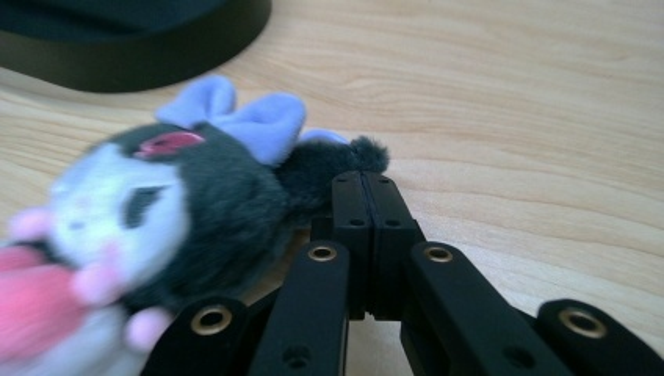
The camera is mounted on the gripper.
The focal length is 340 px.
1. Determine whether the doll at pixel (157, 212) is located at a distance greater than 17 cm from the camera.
no
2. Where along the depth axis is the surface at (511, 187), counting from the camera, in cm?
approximately 14 cm
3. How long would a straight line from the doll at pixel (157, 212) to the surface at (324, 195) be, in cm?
approximately 5 cm
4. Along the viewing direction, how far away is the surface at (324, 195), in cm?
approximately 10 cm
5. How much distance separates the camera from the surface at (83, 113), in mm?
approximately 167 mm
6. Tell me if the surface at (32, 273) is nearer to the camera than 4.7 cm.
no
